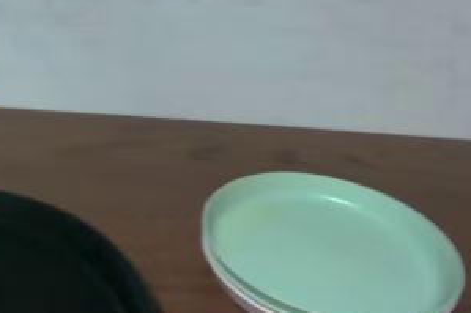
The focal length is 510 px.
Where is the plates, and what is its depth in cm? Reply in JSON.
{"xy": [331, 246], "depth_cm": 40.0}
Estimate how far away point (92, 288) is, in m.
0.346
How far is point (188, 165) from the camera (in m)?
0.516
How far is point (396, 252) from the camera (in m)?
0.397
